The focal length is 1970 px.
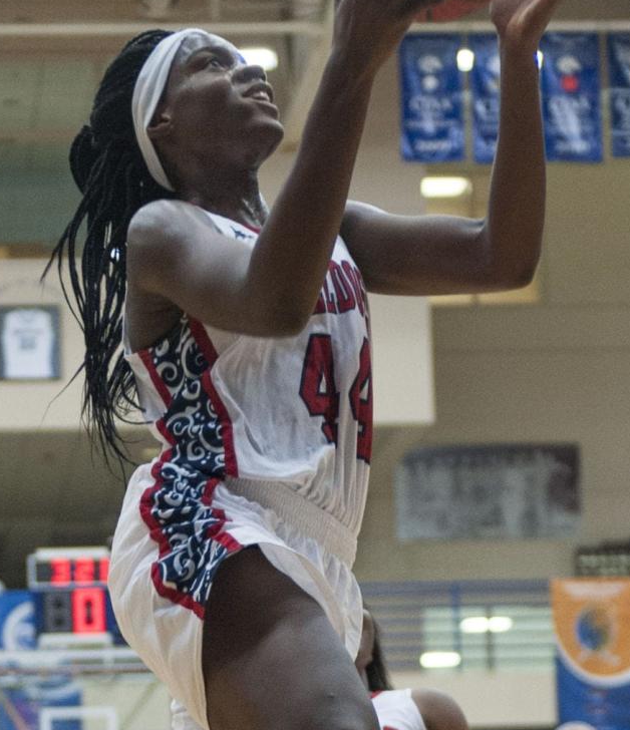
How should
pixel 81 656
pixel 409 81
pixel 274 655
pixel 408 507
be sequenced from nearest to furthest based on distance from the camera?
1. pixel 274 655
2. pixel 81 656
3. pixel 409 81
4. pixel 408 507

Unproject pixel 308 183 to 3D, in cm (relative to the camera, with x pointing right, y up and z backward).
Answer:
(-1, 27, -297)

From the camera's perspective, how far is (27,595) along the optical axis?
16.0m

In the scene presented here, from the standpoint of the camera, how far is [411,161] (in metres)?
16.2

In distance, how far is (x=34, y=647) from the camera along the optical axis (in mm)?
15556

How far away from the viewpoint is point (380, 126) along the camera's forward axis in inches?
719

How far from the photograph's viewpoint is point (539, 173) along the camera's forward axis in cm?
346

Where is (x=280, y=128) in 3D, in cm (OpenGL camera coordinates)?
(-6, 41, -340)

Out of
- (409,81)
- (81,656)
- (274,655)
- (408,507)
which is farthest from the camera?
(408,507)

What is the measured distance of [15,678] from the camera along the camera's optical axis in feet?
52.4

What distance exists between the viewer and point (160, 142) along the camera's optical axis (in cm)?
356

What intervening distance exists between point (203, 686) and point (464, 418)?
1933cm

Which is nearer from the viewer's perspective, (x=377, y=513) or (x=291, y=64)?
(x=291, y=64)

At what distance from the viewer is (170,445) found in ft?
11.1

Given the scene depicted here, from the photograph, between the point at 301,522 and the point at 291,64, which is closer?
the point at 301,522

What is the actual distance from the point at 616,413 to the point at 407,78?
24.4 feet

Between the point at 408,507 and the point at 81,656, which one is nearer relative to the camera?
the point at 81,656

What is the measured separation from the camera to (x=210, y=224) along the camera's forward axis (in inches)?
130

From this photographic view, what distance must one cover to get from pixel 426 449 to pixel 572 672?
5820 mm

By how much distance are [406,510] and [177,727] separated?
18615 mm

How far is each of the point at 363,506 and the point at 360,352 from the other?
0.27 m

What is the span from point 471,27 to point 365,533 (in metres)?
7.20

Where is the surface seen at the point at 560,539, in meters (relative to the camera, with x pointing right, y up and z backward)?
(2.74, -1.96, -22.05)
